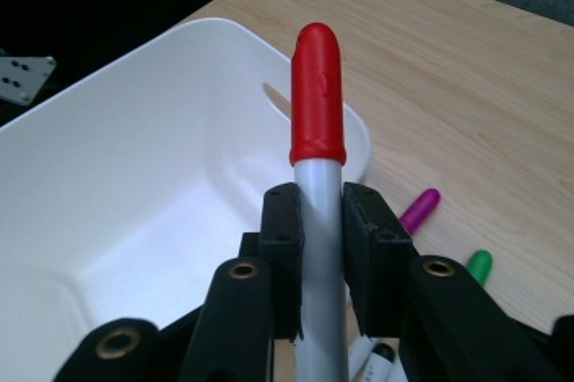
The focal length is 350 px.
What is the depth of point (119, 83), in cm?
24.3
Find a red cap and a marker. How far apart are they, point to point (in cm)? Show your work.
Red cap: at (316, 75), depth ≈ 11.1 cm
Marker: at (316, 153), depth ≈ 10.0 cm
Gap in the image plane ≈ 2.5 cm
Depth gap = 11.1 − 10.0 = 1.1 cm
Total distance = √(gap in the image plane² + depth gap²) = √(2.5² + 1.1²) = 2.7 cm
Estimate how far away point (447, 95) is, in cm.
35.9
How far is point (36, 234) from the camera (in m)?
0.273
